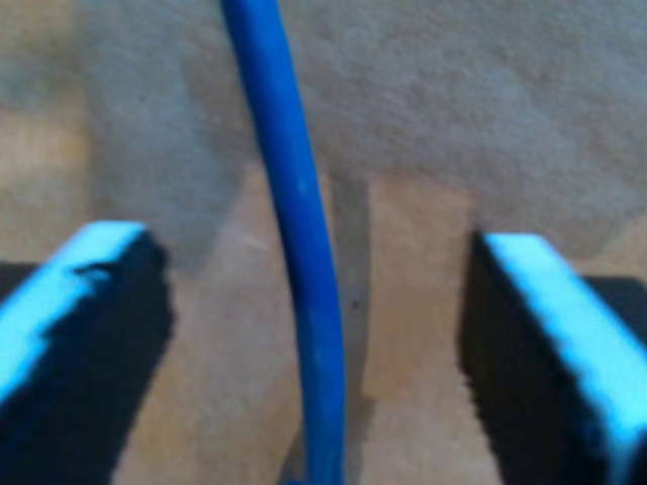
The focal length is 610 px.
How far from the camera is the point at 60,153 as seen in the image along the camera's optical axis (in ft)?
0.605

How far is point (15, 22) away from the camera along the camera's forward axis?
17.2cm

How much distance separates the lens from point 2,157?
0.611 feet

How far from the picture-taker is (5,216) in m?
0.192

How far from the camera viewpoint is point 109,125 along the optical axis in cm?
18.1

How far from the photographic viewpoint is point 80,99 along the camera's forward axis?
179mm

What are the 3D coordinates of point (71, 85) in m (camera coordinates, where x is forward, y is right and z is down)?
(0.178, -0.074, -0.044)

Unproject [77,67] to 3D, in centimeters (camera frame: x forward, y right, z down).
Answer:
(17.6, -7.2, -4.9)

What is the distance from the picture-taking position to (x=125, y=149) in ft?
0.599

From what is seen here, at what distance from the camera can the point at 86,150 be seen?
18.4 centimetres

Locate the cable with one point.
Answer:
[298, 232]
